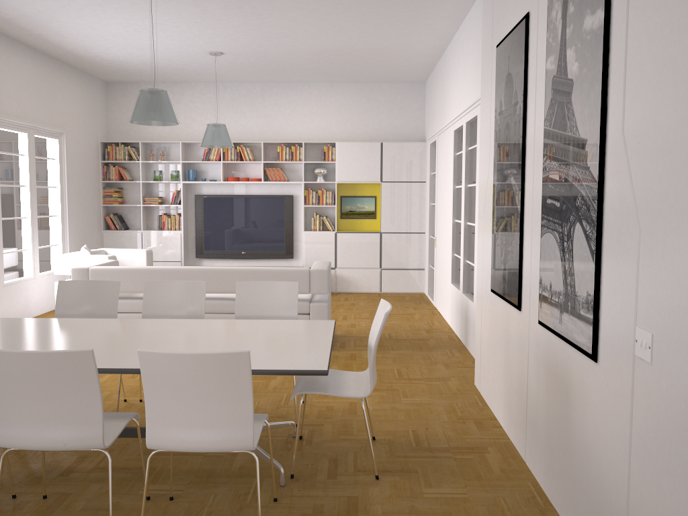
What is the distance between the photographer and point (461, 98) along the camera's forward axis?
21.7 feet

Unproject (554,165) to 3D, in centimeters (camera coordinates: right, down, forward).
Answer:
(106, -40, 299)

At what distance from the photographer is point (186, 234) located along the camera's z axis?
10.0 meters

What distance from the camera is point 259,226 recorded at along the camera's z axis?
1003 cm

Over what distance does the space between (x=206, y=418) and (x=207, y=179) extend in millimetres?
7912

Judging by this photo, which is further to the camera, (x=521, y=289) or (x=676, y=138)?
(x=521, y=289)

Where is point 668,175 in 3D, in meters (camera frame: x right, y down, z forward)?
(1.06, -0.23, 1.95)

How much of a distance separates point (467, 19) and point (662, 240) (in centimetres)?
491

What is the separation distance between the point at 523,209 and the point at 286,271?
298 centimetres

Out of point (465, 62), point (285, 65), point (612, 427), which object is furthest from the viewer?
point (285, 65)

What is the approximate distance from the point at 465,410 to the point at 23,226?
612 cm

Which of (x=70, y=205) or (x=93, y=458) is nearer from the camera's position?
(x=93, y=458)

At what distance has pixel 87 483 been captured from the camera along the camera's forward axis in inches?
128

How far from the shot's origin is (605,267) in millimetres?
2425

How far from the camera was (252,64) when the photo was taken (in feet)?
28.4

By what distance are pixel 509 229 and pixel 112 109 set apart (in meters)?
8.28

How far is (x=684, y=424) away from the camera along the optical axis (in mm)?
1840

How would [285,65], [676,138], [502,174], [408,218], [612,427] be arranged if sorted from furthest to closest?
[408,218], [285,65], [502,174], [612,427], [676,138]

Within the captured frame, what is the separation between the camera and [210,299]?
20.0ft

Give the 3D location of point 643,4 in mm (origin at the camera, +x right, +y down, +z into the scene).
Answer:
(1065, -856, 2115)

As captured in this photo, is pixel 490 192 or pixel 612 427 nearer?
pixel 612 427

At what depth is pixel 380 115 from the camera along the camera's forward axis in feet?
32.9

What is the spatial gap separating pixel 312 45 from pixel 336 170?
2553mm
